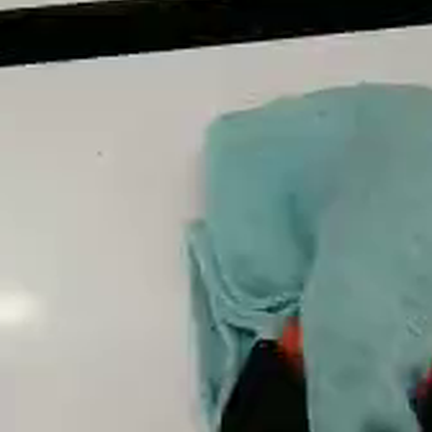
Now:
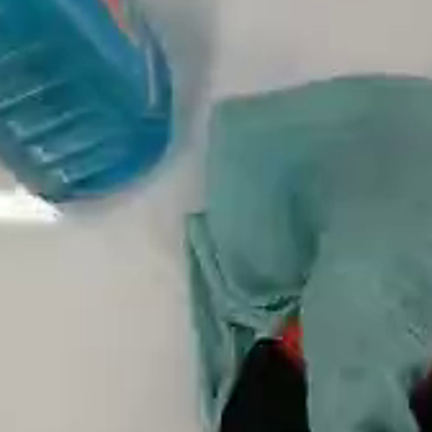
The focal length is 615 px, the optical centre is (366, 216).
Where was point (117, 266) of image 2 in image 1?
out of view
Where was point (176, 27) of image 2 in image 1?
out of view
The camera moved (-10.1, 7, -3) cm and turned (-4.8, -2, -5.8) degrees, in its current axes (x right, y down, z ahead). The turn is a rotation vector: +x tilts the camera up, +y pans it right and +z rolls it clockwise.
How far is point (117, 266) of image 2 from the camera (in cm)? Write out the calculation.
Match in image 1: out of view, so can't triangulate
Depth ≈ 22.1 cm
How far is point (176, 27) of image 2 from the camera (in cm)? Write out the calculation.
Match in image 1: out of view, so can't triangulate
Depth ≈ 25.7 cm
